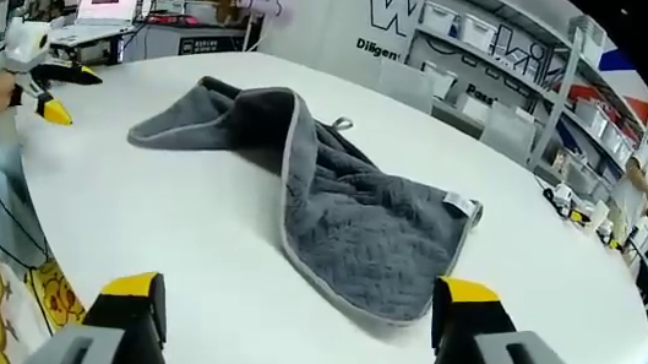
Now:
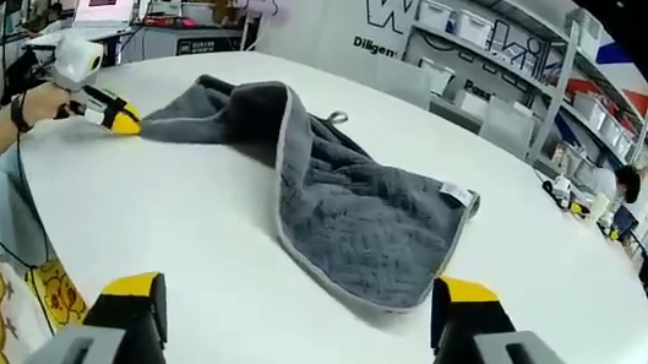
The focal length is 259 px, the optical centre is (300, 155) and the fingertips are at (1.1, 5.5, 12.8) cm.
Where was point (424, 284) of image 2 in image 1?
[426, 295]
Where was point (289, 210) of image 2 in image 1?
[294, 220]
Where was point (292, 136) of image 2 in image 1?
[298, 145]
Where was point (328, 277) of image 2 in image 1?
[332, 289]
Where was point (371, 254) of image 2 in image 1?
[375, 266]
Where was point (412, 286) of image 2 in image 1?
[414, 297]
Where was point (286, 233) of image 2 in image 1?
[290, 244]
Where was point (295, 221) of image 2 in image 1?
[300, 231]
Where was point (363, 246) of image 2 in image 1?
[367, 258]
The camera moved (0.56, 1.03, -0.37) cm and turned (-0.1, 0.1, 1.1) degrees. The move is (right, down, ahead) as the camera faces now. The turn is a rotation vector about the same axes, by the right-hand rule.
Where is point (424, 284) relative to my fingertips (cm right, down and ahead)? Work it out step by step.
Same point in image 1: (426, 295)
Lens distortion: too large to triangulate
Depth ≈ 22.9 cm
Right of the camera ≈ 13.2 cm
Down from the camera ≈ 13.7 cm
Offset = (right, down, depth) − fingertips = (13.2, 13.7, 22.9) − (1.1, 5.5, 12.8) = (12.1, 8.2, 10.1) cm
Between the fingers? no
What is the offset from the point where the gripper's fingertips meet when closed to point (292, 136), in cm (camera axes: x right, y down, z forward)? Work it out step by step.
Same point in image 1: (298, 145)
Lens distortion: small
With the camera's turn undone = (298, 145) rotated by (0.1, -0.1, -1.1) degrees = (297, 145)
Shift in y = 145 − 136 = 9 px, too small to triangulate
Depth ≈ 30.6 cm
Right of the camera = (x − centre x) × depth / focal length = (292 − 300) × 30.6 / 259 = -0.9 cm
Down from the camera = (y − centre y) × depth / focal length = (136 − 155) × 30.6 / 259 = -2.2 cm
Offset = (right, down, depth) − fingertips = (-0.9, -2.2, 30.6) − (1.1, 5.5, 12.8) = (-2.0, -7.7, 17.8) cm
Between the fingers? no
